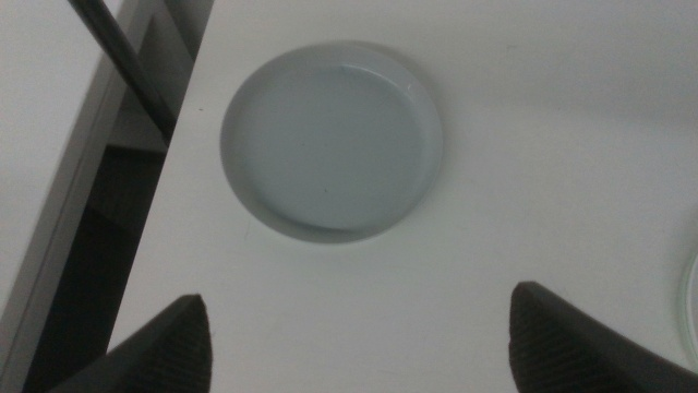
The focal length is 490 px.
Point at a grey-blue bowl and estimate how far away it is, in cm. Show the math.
Pixel: (332, 142)
Endpoints: (220, 142), (443, 142)
Span in the image = 443 - 220 = 223 px
Actual span ≈ 18.3 cm
Distance = focal length · actual span / span in the image = 490 · 18.3 / 223 = 40.2 cm
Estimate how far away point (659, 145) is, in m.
0.416
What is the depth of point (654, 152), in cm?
41.4
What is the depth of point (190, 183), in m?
0.411
